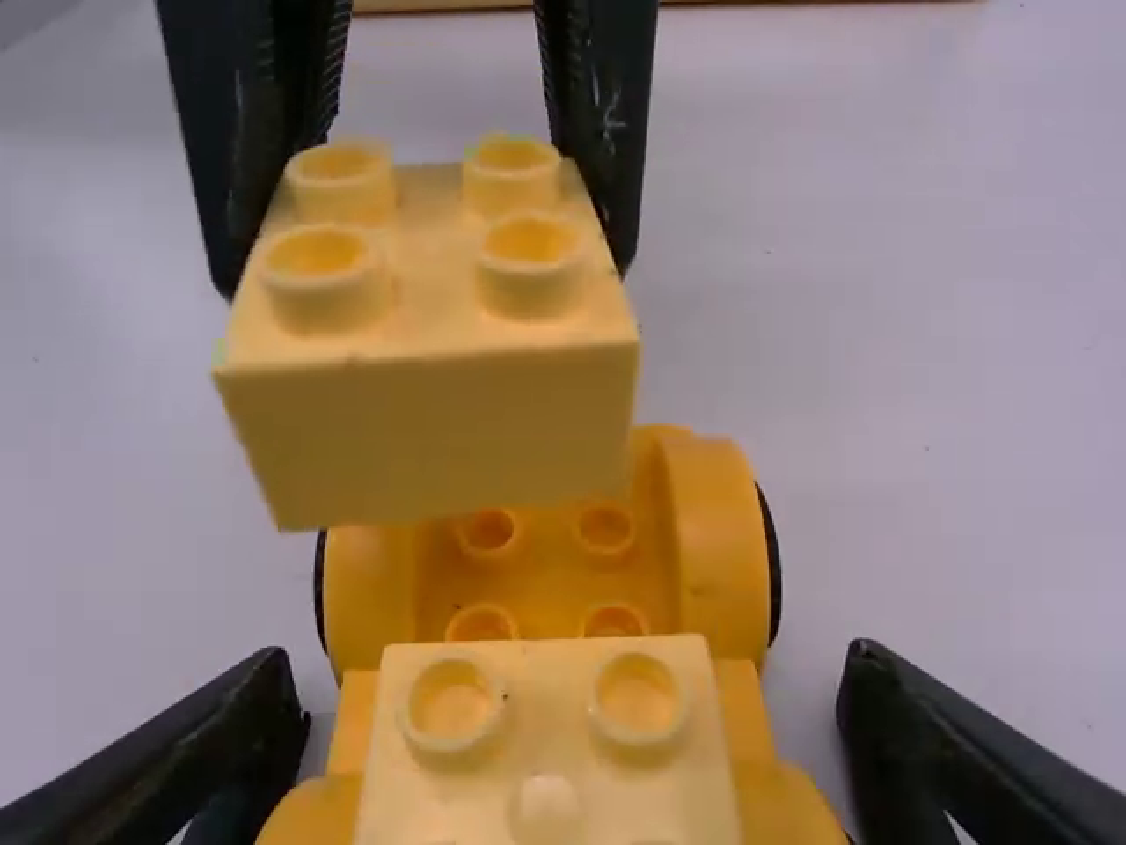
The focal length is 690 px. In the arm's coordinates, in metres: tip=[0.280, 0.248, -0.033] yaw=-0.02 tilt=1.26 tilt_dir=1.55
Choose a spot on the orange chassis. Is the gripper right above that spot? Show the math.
Orange chassis: pixel (709, 546)
Going straight down, the gripper lands at: (570, 683)
Gap right in the picture ≈ 0.017 m
Gap up in the picture ≈ 0.007 m
Picture right, in the arm's axes = (cos(yaw), sin(yaw)) = (cos(-0.02), sin(-0.02)) = (1.000, -0.020)
Picture up, in the arm's axes = (-sin(yaw), cos(yaw)) = (0.020, 1.000)
Move = gap right × picture right + gap up × picture up = 0.017 × (1.000, -0.020) + 0.007 × (0.020, 1.000) = (0.017, 0.007) m
New position = tip + move = (0.280, 0.248) + (0.017, 0.007) = (0.297, 0.255) m
Distance to move = √(0.017² + 0.007²) = 0.018 m
Lined up (within 0.02 m)? 0.018 < 0.02, so yes
